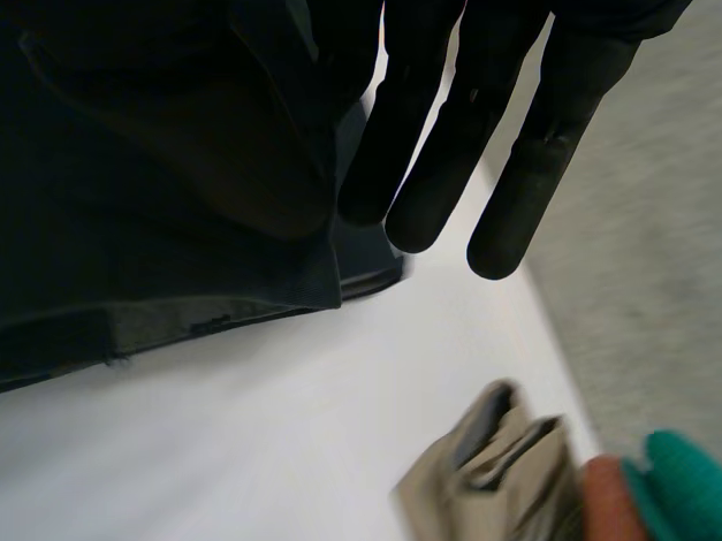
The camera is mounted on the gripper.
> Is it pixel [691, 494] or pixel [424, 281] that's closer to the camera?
pixel [691, 494]
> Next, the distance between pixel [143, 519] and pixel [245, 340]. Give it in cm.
8.8 cm
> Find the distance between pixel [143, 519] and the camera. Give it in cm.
16.8 cm
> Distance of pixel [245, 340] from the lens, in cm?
23.0 cm
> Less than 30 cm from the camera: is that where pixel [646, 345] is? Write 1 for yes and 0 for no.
0
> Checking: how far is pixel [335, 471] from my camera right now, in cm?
24.6 cm
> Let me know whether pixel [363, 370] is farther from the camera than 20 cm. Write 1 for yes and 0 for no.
1
